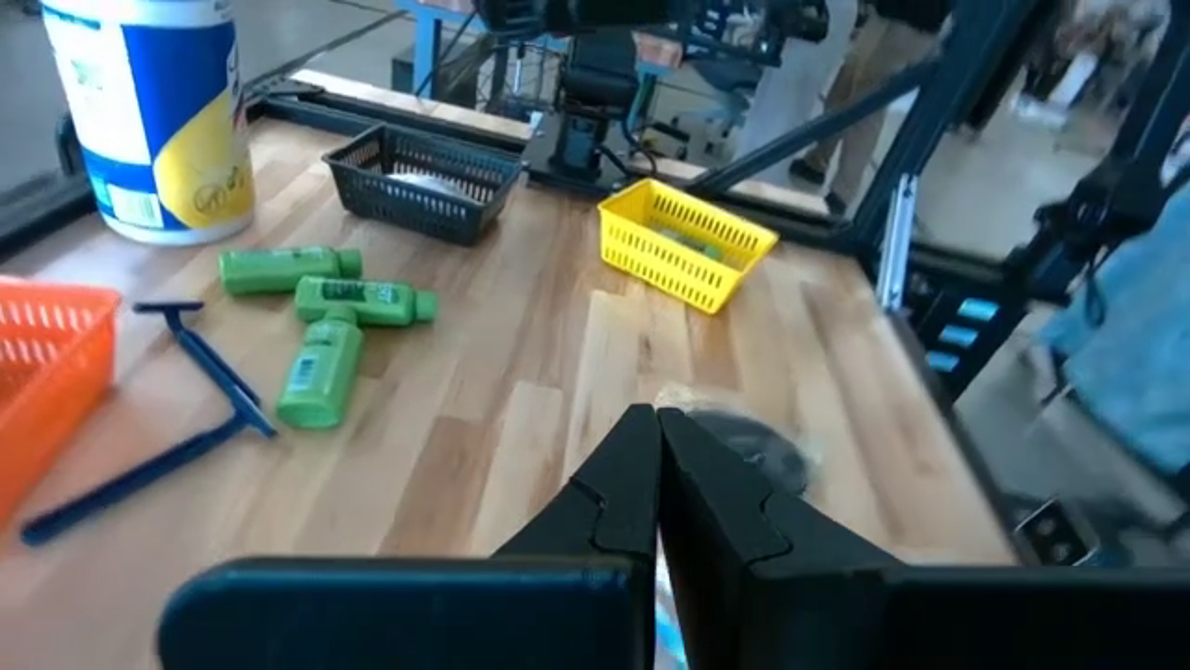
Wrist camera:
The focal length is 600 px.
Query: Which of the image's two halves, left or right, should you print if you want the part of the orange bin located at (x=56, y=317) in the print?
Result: left
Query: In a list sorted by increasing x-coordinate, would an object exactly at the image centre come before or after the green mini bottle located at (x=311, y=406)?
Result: after
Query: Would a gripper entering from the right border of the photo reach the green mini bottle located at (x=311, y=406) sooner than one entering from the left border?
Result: no
